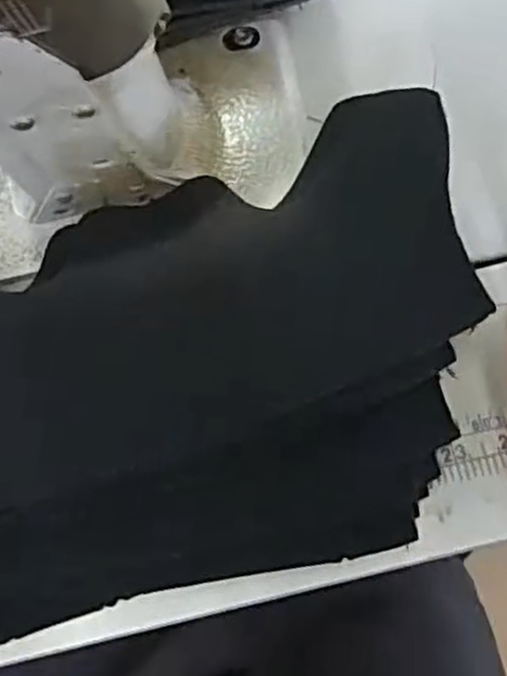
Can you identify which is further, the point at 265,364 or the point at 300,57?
the point at 300,57

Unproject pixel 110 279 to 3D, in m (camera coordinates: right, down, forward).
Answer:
(-0.053, -0.023, 0.277)

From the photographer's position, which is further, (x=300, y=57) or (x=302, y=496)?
(x=300, y=57)

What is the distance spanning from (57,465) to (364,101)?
0.632 ft

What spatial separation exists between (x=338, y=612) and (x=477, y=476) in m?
0.252

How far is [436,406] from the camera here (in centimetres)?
28.0

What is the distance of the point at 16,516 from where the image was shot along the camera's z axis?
268mm

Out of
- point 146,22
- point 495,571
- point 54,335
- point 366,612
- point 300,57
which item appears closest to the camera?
point 146,22

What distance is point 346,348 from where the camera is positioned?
28.1 cm

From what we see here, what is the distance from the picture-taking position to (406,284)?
0.903 ft

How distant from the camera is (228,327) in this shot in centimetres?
28.5

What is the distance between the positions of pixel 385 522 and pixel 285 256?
0.109m

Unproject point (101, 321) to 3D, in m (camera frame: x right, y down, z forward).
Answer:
(-0.056, -0.007, 0.275)

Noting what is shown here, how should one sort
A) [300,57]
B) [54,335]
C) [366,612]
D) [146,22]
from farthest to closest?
1. [366,612]
2. [300,57]
3. [54,335]
4. [146,22]

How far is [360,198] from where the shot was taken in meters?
0.285

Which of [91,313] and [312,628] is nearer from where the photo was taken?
[91,313]

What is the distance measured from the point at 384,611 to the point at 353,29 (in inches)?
14.89

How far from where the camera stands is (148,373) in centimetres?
27.9

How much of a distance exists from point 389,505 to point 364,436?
28mm

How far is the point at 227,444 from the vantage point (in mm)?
282

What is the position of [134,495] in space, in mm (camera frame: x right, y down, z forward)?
(-43, 57, 278)

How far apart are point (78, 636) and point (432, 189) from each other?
0.750ft

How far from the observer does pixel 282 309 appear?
28.5 cm
